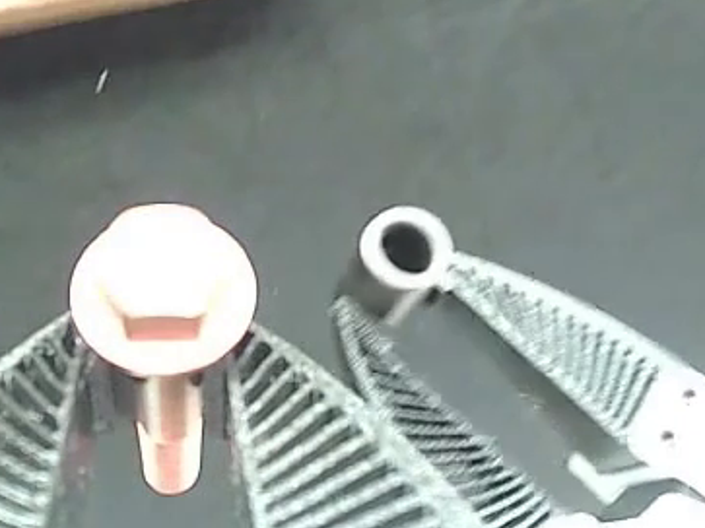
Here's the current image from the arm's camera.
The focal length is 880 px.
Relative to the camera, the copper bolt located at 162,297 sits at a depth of 4.0 inches.
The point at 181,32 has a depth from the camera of 12.5 inches.
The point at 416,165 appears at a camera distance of 13.9 inches.
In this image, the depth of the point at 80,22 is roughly 11.9 inches.
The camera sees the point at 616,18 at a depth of 15.9 inches.
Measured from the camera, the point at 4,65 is 11.4 inches away.
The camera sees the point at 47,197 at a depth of 11.4 inches.
